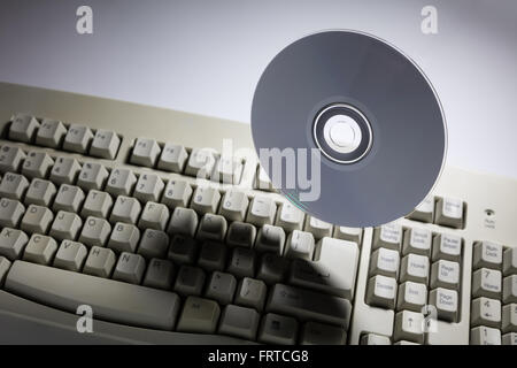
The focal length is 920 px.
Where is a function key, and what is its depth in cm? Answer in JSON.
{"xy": [449, 213], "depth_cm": 57.1}
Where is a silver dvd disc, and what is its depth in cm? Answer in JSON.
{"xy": [348, 128], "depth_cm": 53.8}
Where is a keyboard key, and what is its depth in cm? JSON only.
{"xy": [95, 296], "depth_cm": 54.7}
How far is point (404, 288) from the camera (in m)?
0.545
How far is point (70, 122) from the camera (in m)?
0.611
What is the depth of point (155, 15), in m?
0.746
